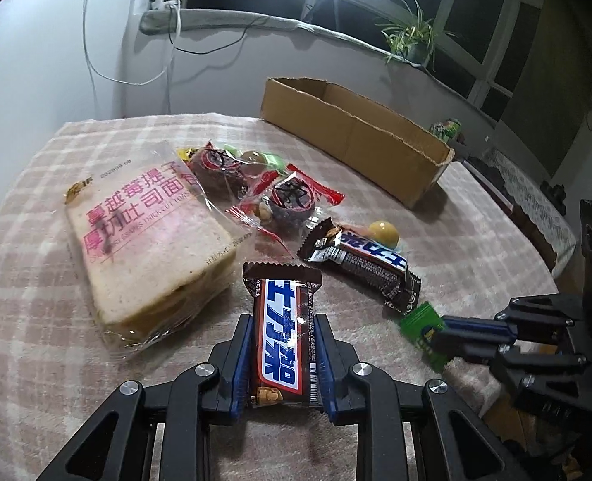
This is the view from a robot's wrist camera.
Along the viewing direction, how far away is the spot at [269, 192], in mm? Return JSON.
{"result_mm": 174}
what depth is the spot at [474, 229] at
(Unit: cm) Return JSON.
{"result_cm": 29.6}
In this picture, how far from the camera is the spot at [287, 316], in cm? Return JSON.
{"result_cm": 10.8}
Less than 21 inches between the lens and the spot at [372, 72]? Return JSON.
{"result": false}
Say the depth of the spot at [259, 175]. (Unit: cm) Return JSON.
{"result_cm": 19.6}
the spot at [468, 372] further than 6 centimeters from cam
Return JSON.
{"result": true}
